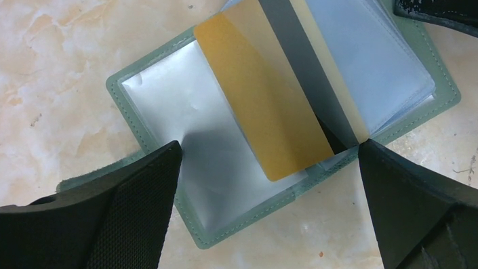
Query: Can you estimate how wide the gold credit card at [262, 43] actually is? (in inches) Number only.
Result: 2.1
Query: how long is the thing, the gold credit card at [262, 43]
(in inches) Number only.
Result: 3.4
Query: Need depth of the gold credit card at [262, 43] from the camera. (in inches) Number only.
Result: 5.5
